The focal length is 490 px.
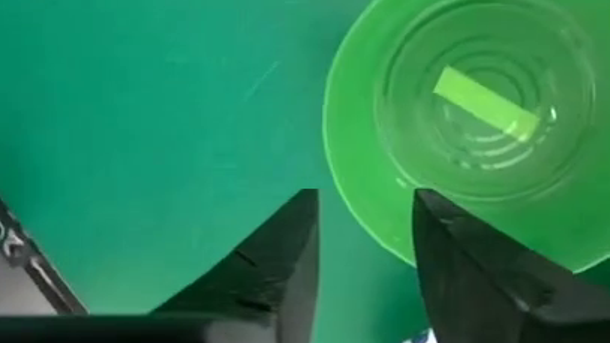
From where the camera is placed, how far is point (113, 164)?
0.928 ft

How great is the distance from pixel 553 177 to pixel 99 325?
21.1 centimetres

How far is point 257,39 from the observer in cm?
23.5

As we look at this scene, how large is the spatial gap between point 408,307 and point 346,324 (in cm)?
3.5

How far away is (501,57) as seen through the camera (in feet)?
0.658

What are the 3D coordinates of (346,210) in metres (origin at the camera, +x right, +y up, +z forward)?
(0.021, -0.019, 0.244)

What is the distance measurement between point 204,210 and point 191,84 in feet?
0.225

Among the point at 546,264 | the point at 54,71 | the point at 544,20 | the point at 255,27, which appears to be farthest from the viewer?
the point at 54,71

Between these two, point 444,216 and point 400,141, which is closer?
point 444,216

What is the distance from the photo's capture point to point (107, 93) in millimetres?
271

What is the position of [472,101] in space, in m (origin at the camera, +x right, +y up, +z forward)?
(0.074, 0.031, 0.209)

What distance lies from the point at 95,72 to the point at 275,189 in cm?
12.0

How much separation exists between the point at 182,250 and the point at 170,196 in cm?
3.2

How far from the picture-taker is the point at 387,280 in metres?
0.248

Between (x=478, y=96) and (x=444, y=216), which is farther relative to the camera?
(x=478, y=96)

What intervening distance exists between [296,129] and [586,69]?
13.1cm

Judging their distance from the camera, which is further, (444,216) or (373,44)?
(373,44)

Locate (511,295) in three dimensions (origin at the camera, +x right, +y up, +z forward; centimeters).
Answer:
(2.7, -1.6, 6.3)

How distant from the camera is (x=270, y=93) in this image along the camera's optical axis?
240mm

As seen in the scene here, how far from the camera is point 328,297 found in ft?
0.857

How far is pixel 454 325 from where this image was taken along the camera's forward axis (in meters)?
0.084

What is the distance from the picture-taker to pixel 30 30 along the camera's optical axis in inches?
10.88

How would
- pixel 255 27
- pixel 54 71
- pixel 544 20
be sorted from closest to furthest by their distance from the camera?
1. pixel 544 20
2. pixel 255 27
3. pixel 54 71
